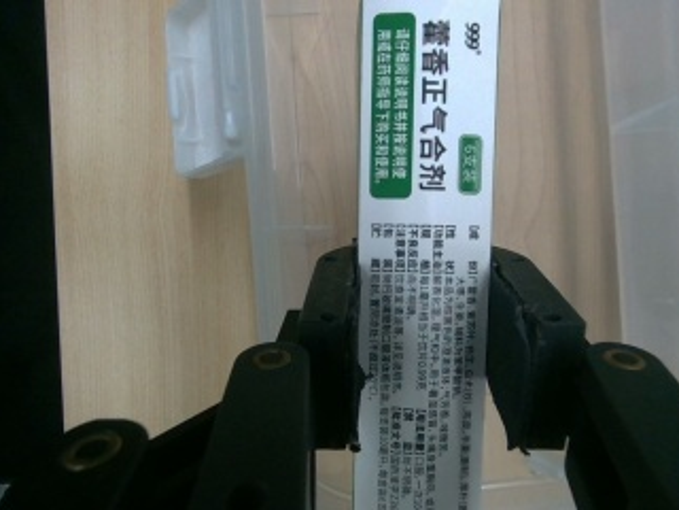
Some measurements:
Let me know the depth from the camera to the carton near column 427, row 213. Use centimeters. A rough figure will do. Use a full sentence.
From the lens, the carton near column 427, row 213 is about 9 cm away.
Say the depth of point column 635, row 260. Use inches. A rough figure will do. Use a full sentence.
The camera sees point column 635, row 260 at a depth of 10 in.
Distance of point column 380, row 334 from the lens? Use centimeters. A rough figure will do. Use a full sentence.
The z-distance from the camera to point column 380, row 334 is 10 cm.
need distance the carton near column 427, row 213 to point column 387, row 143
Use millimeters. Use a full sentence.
The carton near column 427, row 213 and point column 387, row 143 sit about 17 mm from each other.
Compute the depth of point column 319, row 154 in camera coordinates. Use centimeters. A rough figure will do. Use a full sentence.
From the viewpoint of this photo, point column 319, row 154 is 25 cm away.
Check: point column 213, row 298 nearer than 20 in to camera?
yes
